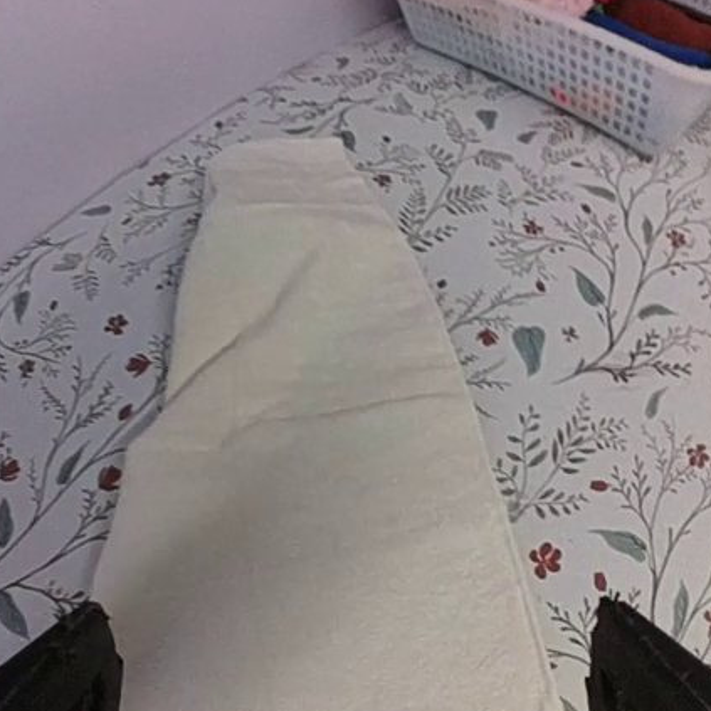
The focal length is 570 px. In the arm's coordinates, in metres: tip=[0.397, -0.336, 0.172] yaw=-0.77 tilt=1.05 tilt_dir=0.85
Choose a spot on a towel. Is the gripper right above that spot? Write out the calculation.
Towel: pixel (310, 585)
Going straight down, the gripper lands at: (387, 675)
Error right in the picture ≈ -0.036 m
Error up in the picture ≈ 0.043 m
Picture right, in the arm's axes = (cos(yaw), sin(yaw)) = (cos(-0.77), sin(-0.77)) = (0.718, -0.696)
Picture up, in the arm's axes = (-sin(yaw), cos(yaw)) = (0.696, 0.718)
Move = error right × picture right + error up × picture up = -0.036 × (0.718, -0.696) + 0.043 × (0.696, 0.718) = (0.004, 0.056) m
New position = tip + move = (0.397, -0.336) + (0.004, 0.056) = (0.401, -0.280) m
Length of the move = √(0.004² + 0.056²) = 0.056 m
Lined up (within 0.02 m)? 0.056 ≥ 0.02, so no
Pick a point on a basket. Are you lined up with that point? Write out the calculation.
Basket: pixel (642, 98)
Going straight down, the gripper lands at: (387, 675)
Error right in the picture ≈ 0.198 m
Error up in the picture ≈ 0.333 m
Picture right, in the arm's axes = (cos(yaw), sin(yaw)) = (cos(-0.77), sin(-0.77)) = (0.718, -0.696)
Picture up, in the arm's axes = (-sin(yaw), cos(yaw)) = (0.696, 0.718)
Move = error right × picture right + error up × picture up = 0.198 × (0.718, -0.696) + 0.333 × (0.696, 0.718) = (0.374, 0.101) m
New position = tip + move = (0.397, -0.336) + (0.374, 0.101) = (0.771, -0.235) m
Length of the move = √(0.374² + 0.101²) = 0.387 m
Lined up (within 0.02 m)? 0.387 ≥ 0.02, so no
